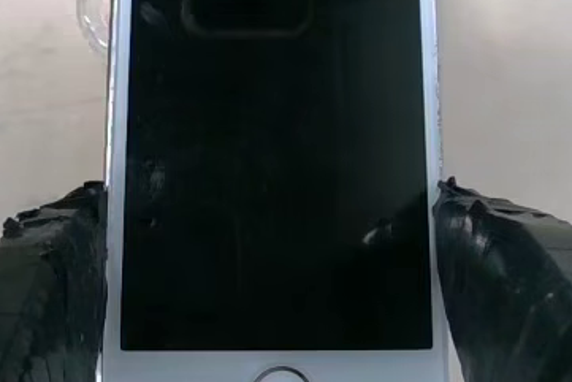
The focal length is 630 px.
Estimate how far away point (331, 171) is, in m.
0.101
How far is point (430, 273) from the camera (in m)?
0.098
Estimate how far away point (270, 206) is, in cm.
9.9
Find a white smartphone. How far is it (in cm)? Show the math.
Pixel: (276, 316)
Endpoints: (108, 122), (438, 122)
Apparent span = 438 - 108 = 330 px
Actual span ~ 5.4 cm
Depth = focal length * actual span / apparent span = 630 * 5.4 / 330 = 10.3 cm
